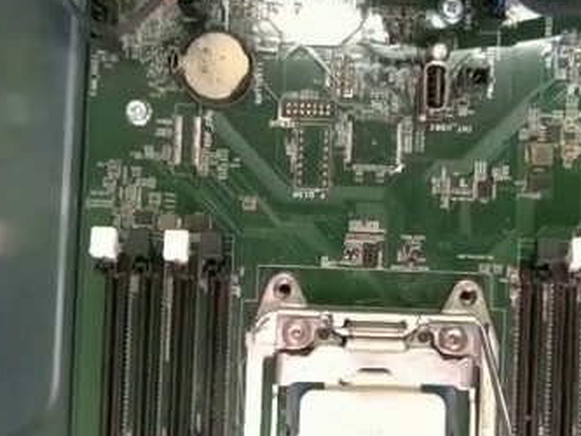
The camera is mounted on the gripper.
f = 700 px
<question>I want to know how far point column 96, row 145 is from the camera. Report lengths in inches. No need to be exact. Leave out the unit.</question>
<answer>8</answer>
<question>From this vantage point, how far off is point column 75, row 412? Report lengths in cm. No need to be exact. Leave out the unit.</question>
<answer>21</answer>
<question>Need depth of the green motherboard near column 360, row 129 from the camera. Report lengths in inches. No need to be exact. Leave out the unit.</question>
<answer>8</answer>
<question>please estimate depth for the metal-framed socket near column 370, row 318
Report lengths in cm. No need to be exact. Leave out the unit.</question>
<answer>20</answer>
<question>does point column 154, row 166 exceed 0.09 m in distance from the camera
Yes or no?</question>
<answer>yes</answer>
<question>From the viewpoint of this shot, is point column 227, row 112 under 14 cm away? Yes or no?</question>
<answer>no</answer>
